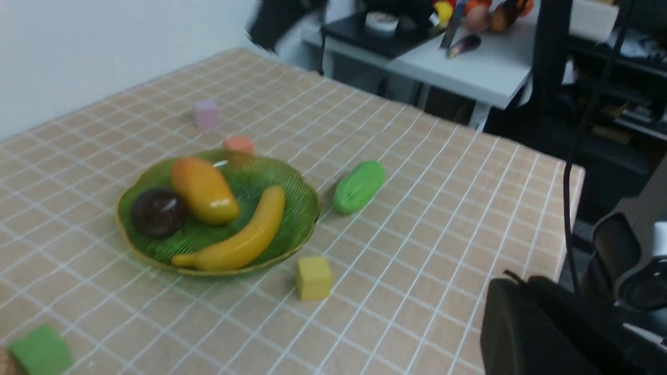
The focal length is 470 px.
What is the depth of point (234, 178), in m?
0.701
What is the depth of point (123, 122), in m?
0.835
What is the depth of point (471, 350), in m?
0.533
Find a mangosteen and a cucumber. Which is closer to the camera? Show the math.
Mangosteen: pixel (158, 206), depth ≈ 56.6 cm
Cucumber: pixel (357, 188), depth ≈ 67.9 cm
Comparison: 56.6 < 67.9
Closer: mangosteen
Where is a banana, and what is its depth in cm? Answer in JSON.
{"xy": [235, 251], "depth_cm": 55.0}
